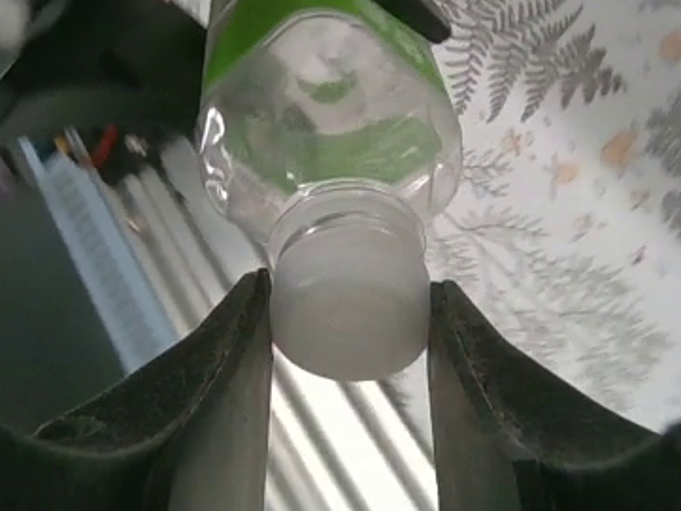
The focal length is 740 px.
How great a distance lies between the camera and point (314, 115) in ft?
0.55

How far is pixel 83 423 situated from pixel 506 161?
13.03 inches

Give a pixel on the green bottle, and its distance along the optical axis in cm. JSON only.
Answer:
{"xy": [317, 95], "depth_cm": 16.6}

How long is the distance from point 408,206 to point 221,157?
1.84 inches

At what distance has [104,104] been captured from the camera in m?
0.18

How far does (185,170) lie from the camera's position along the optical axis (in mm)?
472

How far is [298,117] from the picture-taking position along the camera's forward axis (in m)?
0.17

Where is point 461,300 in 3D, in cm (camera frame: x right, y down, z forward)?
(2.1, 0.8, 12.7)

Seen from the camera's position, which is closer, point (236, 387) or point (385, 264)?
point (236, 387)

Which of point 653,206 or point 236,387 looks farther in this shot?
point 653,206

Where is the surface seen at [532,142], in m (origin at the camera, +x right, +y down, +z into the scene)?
(0.099, -0.059, 0.376)

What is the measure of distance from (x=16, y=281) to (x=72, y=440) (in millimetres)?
488

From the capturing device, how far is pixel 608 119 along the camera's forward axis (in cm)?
36.1

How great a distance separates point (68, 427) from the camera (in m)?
0.07

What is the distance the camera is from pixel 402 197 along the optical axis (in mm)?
163

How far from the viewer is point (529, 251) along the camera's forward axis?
0.37 metres

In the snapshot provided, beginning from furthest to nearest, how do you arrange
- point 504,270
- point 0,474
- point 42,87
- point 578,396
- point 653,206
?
point 504,270 > point 653,206 > point 42,87 > point 578,396 > point 0,474

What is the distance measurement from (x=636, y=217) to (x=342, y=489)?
202mm
